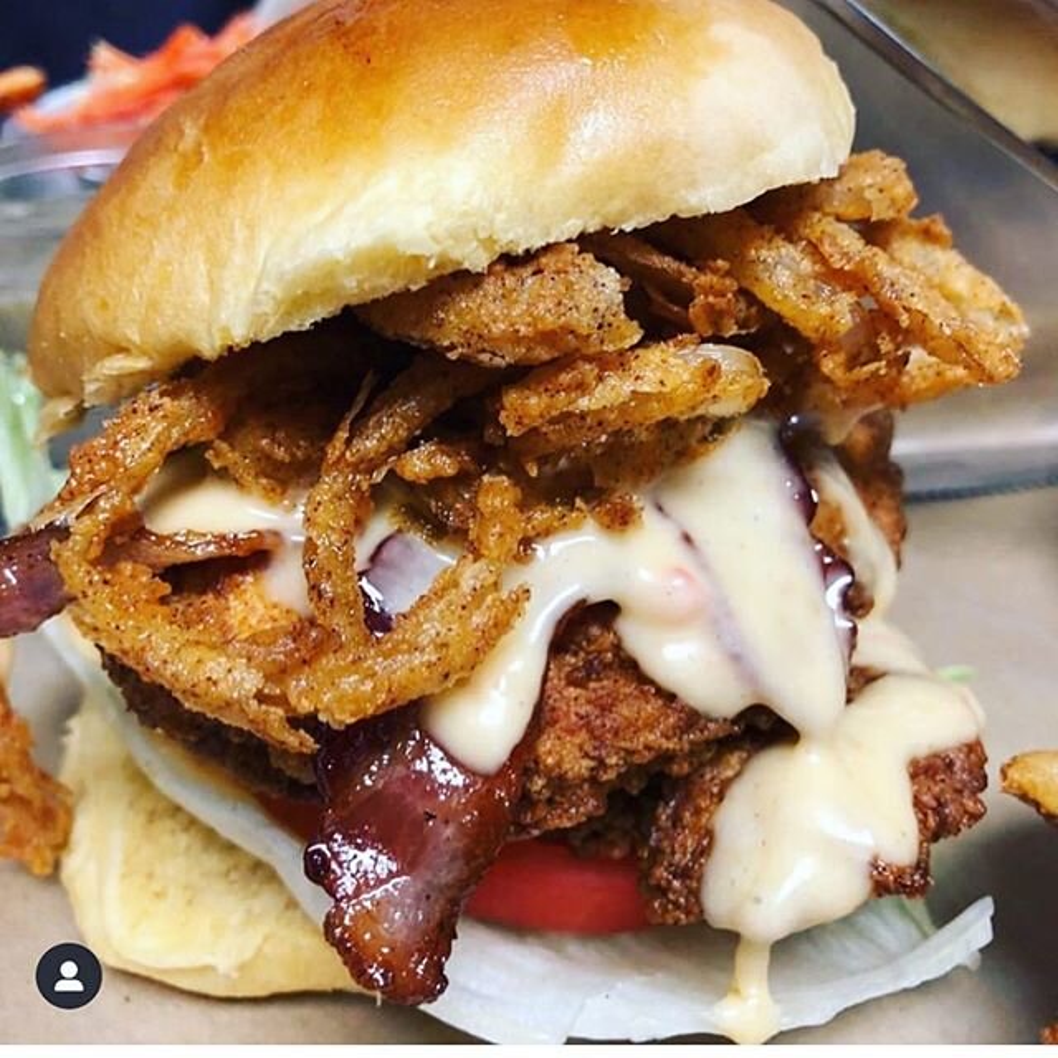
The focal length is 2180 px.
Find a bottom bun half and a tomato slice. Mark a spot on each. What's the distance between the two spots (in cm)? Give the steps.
Bottom bun half: pixel (177, 886), depth ≈ 29.6 cm
Tomato slice: pixel (529, 883), depth ≈ 28.3 cm
Offset in the image plane ≈ 4.8 cm
Depth offset = 29.6 - 28.3 = 1.3 cm
Total distance = √(offset in the image plane² + depth offset²) = √(4.8² + 1.3²) = 5.0 cm
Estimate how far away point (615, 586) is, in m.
0.263
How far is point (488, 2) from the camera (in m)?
0.255
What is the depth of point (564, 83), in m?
0.245
